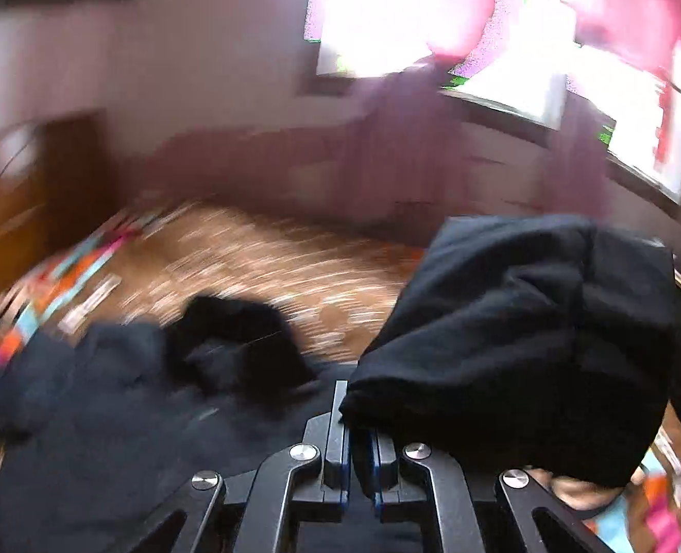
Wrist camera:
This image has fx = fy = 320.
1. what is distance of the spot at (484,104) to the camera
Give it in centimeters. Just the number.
86.6
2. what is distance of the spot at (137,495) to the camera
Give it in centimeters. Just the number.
22.8
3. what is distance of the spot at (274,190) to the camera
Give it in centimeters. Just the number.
107.6
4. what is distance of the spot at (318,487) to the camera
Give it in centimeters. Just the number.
6.7
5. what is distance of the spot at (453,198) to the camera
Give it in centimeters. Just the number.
97.3
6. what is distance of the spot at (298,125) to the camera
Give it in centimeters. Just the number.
97.0
